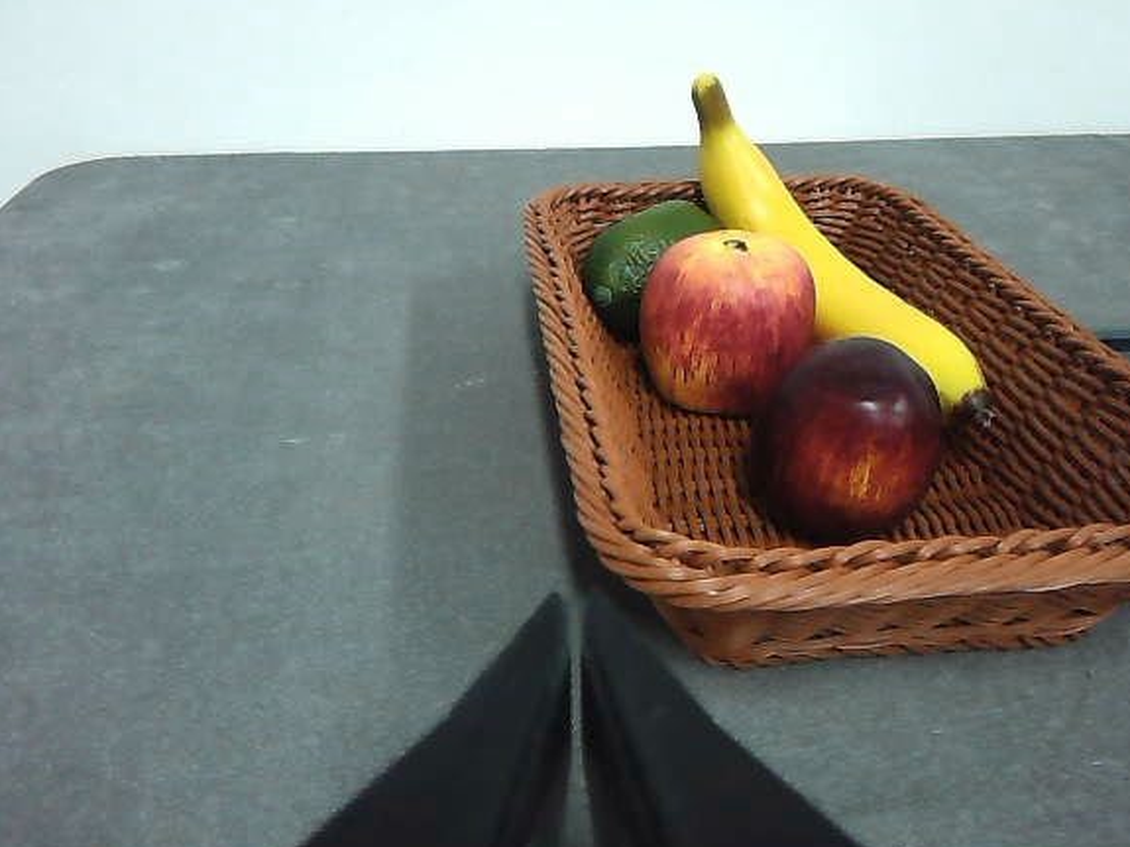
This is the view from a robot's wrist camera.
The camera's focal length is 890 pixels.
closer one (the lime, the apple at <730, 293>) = The apple
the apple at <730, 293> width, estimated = 3 in
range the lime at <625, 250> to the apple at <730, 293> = 3 in
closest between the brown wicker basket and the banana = The brown wicker basket
